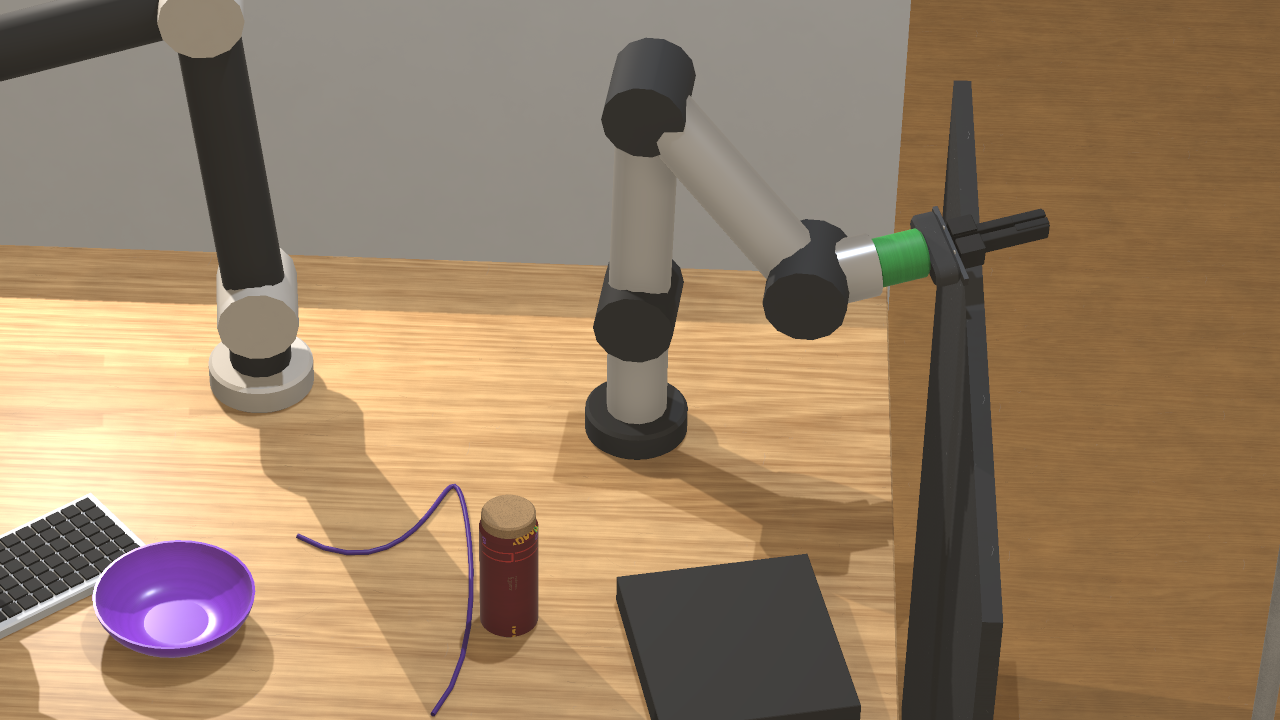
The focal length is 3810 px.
What's the distance from my viewpoint to the jar at [508, 566], in centimetres? The scene depth at the jar at [508, 566] is 393cm.
camera to point [714, 479] distance pls
Give it in centimetres. The camera is separated from point [714, 479] by 421cm.
distance from camera to the bowl at [174, 598], in centimetres? The distance from the camera to the bowl at [174, 598] comes out to 403cm.
How far would I have to move to get from the jar at [508, 566] to the bowl at [174, 598] in a straight line, in centimetres? The distance from the jar at [508, 566] to the bowl at [174, 598] is 37cm.
